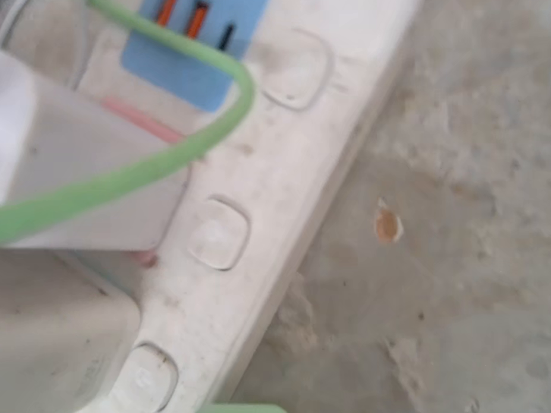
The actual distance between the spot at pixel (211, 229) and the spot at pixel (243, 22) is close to 0.051 meters.
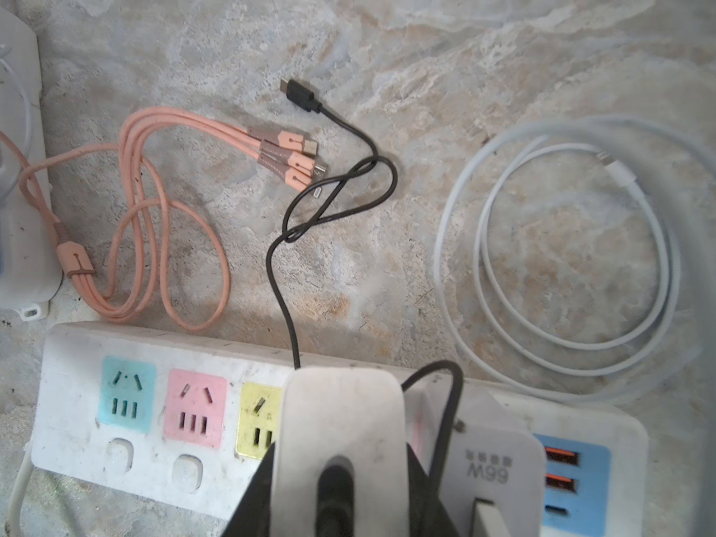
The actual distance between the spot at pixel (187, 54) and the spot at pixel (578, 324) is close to 0.279 meters.
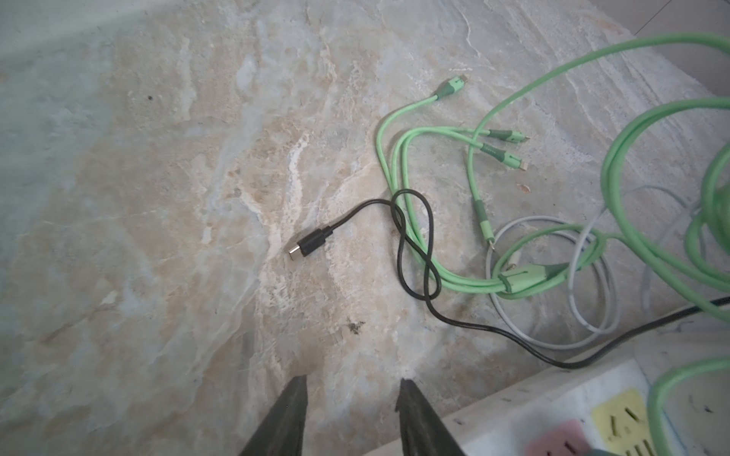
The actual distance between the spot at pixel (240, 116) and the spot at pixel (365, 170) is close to 0.099 meters.
